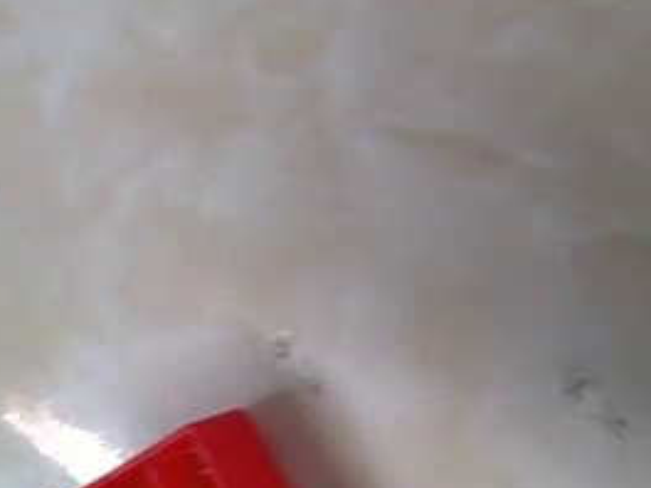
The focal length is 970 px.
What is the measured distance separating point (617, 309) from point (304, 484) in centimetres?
6.3

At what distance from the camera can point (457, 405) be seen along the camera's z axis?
0.165m

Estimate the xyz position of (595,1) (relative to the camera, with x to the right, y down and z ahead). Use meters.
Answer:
(0.046, -0.041, 0.159)

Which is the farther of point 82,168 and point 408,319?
point 82,168

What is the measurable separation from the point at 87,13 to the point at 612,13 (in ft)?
0.328

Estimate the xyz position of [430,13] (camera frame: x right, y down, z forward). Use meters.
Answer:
(0.019, -0.041, 0.168)

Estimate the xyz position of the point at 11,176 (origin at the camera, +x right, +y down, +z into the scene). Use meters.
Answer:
(-0.061, -0.014, 0.196)

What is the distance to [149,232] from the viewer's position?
18.5 centimetres

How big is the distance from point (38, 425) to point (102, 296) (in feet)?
0.091

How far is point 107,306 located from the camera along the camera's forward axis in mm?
188

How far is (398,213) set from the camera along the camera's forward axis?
0.169 meters

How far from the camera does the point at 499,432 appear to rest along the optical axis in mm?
163

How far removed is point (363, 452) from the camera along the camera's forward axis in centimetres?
17.0

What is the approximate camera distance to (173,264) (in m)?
0.183

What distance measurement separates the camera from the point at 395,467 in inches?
6.63

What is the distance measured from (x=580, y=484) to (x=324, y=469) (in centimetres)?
4.4

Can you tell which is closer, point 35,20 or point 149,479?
point 149,479

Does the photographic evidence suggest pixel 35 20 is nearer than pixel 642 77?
No

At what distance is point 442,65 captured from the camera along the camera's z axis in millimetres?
167

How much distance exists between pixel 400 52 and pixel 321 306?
4.7cm

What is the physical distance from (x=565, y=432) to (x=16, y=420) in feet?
0.344
